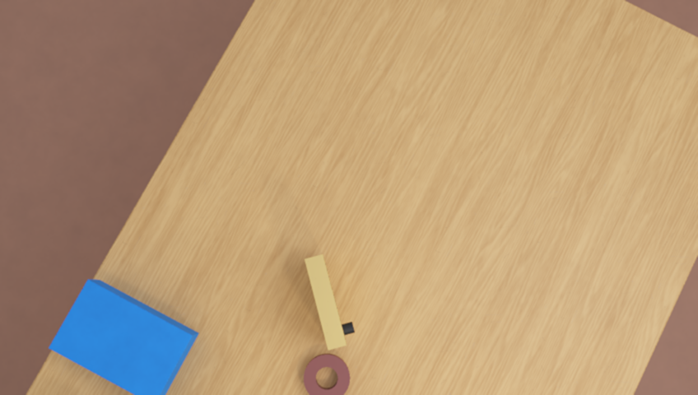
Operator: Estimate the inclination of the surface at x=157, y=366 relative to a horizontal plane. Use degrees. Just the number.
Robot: 0
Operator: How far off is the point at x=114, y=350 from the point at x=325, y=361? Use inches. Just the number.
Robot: 12
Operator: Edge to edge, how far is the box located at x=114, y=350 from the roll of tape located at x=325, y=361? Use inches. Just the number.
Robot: 7
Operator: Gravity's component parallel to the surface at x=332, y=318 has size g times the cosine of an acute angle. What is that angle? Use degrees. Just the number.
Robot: 90
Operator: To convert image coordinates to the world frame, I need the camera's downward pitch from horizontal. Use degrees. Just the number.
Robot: 82
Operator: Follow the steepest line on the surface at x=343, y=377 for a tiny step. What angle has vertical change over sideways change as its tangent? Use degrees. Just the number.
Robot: 0
